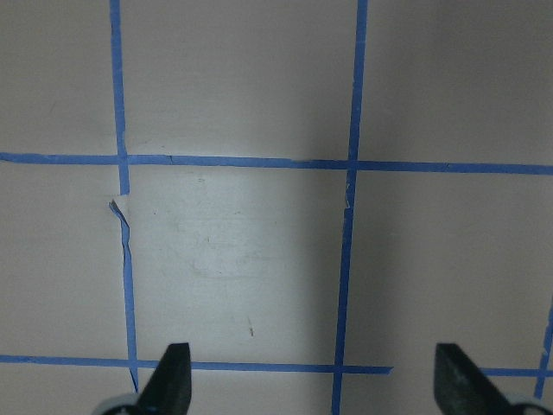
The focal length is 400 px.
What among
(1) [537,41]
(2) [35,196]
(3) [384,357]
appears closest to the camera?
(1) [537,41]

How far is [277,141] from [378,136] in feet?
0.345

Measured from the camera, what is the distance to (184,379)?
0.137 meters

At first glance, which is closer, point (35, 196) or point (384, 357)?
point (35, 196)

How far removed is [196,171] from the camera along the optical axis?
42.5cm

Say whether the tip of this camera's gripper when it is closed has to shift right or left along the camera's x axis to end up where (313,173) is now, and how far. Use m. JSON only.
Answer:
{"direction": "right", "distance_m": 0.024}

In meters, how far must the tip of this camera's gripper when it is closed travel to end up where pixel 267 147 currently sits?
0.288

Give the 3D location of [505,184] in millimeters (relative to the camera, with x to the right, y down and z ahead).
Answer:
(241, -26, 427)

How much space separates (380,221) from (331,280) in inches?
3.36

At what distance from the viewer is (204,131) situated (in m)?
0.417

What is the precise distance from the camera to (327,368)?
472mm

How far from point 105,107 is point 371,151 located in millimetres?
278

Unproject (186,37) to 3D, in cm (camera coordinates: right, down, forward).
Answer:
(-9.2, -17.0, 39.8)

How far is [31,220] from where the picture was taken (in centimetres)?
43.6

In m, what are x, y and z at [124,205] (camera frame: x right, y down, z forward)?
(-0.166, -0.004, 0.433)

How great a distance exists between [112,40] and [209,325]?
1.051 feet

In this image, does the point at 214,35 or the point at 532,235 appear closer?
the point at 214,35

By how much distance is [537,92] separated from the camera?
407 millimetres

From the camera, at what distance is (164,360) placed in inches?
5.12

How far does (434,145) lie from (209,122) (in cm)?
23.5

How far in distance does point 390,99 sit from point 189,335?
0.342 metres

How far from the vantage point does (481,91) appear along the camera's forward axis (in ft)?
1.336

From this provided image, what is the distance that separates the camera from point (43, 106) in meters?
0.412

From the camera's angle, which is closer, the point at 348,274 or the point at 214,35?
the point at 214,35

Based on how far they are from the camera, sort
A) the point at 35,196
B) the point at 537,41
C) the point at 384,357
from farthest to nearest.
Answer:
the point at 384,357 → the point at 35,196 → the point at 537,41

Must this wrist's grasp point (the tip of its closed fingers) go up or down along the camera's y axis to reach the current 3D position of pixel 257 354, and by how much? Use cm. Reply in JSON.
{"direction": "down", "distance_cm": 11.3}

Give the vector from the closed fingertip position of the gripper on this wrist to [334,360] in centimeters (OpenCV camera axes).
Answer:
(5.3, 12.1, 31.0)
